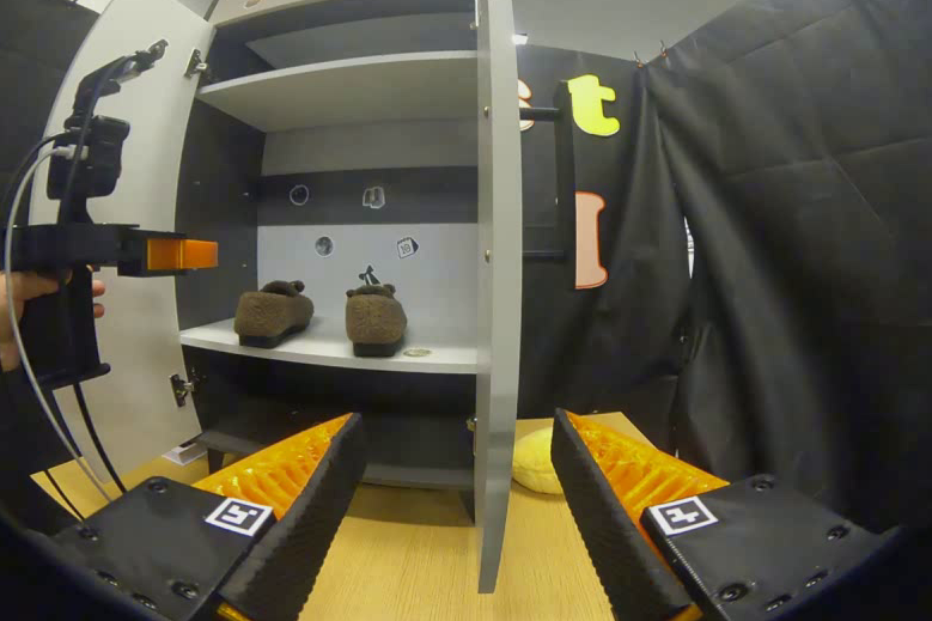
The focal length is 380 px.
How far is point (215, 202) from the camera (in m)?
0.588
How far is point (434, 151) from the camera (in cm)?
73.3
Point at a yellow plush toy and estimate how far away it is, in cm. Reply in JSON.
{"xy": [535, 475], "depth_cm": 52.7}
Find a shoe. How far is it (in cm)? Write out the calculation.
Pixel: (376, 314)
Opposite edges: (346, 320), (406, 320)
Apparent span = 406 - 346 = 60 px
Physical span ≈ 7.8 cm
Distance from the camera = focal length × physical span / apparent span = 380 × 7.8 / 60 = 49.4 cm
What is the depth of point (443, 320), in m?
0.729
